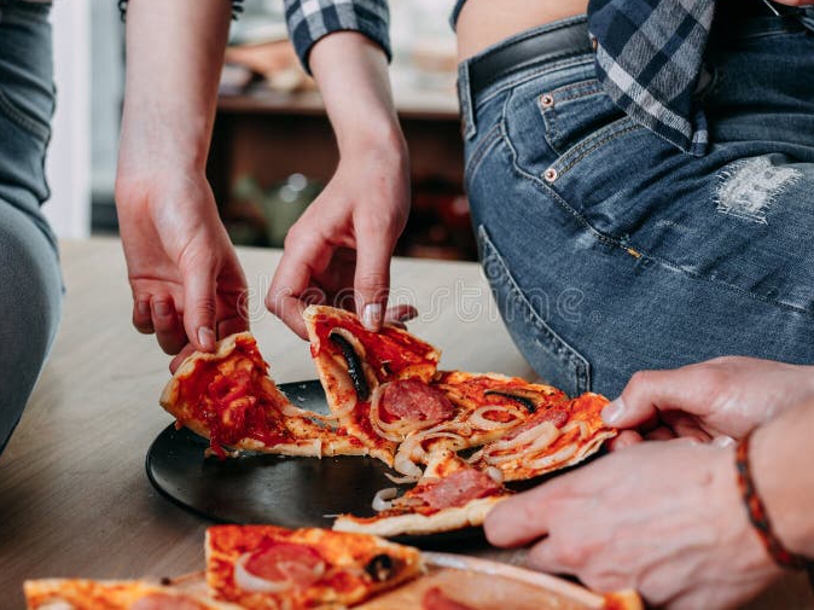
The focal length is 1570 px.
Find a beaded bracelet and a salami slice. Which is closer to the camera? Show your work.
Beaded bracelet: at (769, 533), depth ≈ 77.7 cm
Salami slice: at (457, 489), depth ≈ 96.9 cm
Compare the depths: 77.7 < 96.9
Answer: beaded bracelet
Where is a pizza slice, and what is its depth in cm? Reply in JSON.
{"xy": [303, 567], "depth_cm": 84.9}
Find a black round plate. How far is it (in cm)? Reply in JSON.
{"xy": [275, 480], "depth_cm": 102.7}
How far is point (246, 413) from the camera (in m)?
1.102
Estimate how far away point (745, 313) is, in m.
1.089
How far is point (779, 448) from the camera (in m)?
0.775
